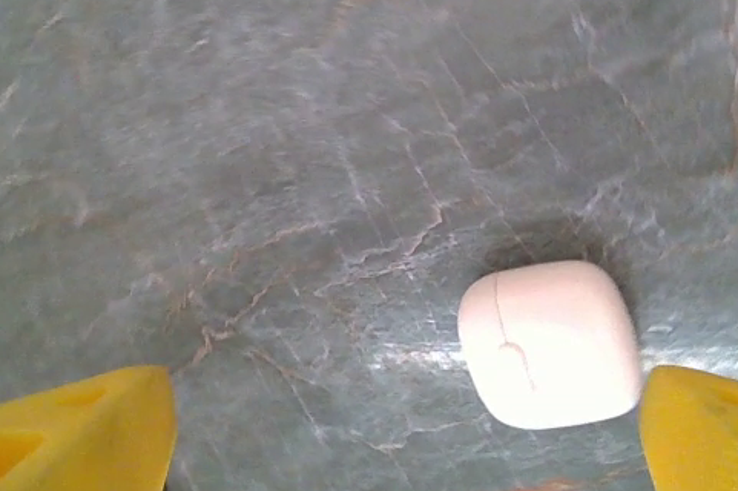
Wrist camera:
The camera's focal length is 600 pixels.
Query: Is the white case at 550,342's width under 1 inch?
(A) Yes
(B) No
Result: B
